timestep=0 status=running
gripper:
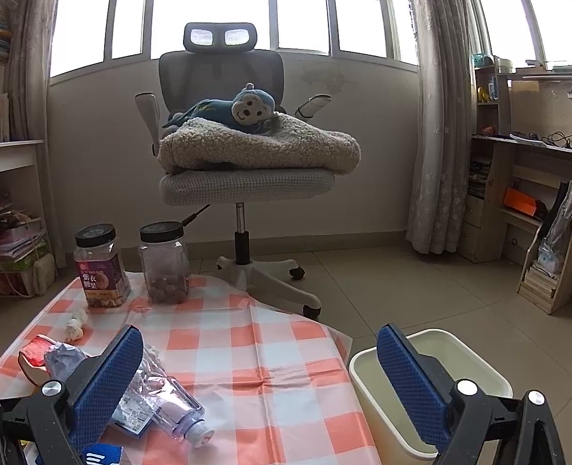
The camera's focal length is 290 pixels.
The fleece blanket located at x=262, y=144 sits twenty-seven inches from the camera.
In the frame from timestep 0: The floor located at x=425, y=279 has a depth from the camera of forty-nine inches.
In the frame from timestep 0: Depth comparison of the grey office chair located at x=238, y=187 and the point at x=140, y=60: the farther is the point at x=140, y=60.
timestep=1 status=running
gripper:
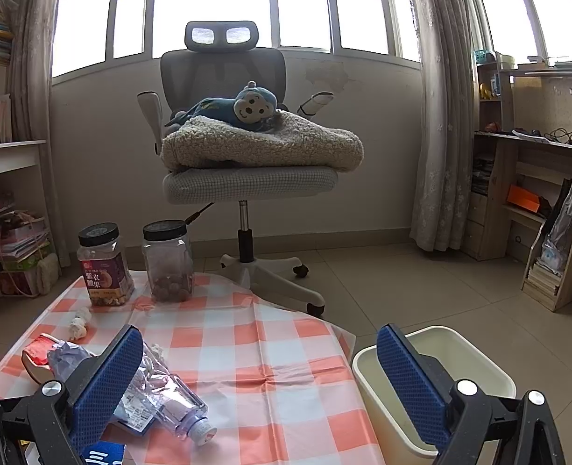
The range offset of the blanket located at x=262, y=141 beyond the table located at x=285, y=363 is eleven inches.
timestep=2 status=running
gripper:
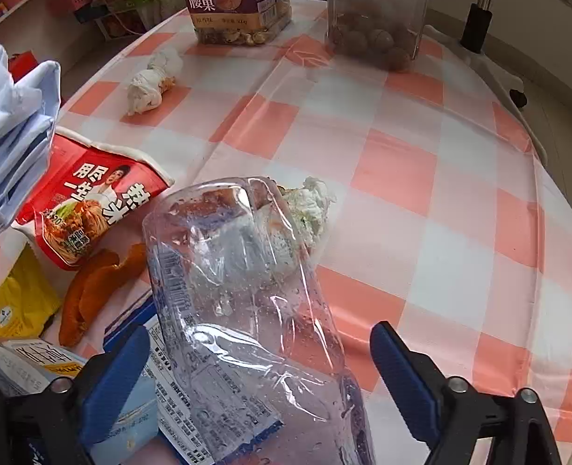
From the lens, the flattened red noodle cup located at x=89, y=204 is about five inches away.
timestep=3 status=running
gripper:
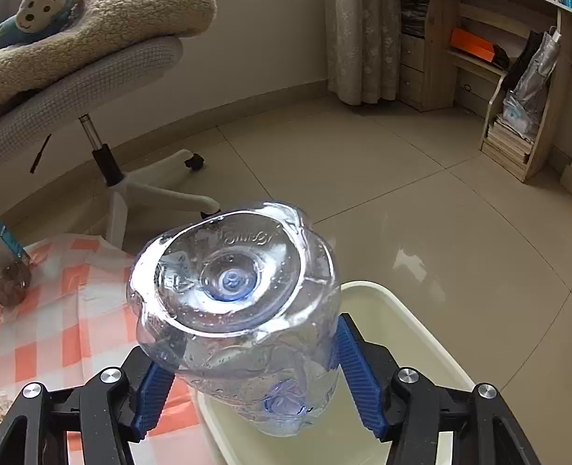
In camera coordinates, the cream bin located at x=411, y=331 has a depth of ten inches.
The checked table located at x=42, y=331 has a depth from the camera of eleven inches.
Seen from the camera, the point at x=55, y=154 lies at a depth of thirty-six inches.
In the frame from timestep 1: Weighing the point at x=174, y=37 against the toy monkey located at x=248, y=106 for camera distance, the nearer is the toy monkey located at x=248, y=106.
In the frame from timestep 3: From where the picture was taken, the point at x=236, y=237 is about four inches away.
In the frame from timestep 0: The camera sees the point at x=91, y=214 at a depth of fifty inches.
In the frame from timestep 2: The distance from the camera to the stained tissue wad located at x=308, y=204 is six inches.
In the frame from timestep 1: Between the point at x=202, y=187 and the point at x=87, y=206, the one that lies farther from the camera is the point at x=87, y=206.
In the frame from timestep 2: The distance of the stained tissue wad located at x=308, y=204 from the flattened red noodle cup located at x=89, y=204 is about five inches.
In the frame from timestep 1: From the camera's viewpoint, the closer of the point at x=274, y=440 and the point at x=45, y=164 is the point at x=274, y=440.
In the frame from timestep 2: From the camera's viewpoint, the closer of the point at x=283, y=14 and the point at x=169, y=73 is the point at x=169, y=73.
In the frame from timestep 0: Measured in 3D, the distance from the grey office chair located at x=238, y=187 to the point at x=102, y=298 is sixteen inches.
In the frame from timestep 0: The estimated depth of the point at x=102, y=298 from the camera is twenty-one inches.
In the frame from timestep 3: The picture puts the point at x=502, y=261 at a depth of twenty-four inches.
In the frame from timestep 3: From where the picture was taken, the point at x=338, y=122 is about forty-five inches away.
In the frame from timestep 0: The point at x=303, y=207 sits sixty inches from the camera.
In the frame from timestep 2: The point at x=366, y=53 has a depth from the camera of nine inches.
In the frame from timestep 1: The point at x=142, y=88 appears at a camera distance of forty-six inches.
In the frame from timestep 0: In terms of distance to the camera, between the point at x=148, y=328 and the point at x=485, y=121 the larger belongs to the point at x=485, y=121.
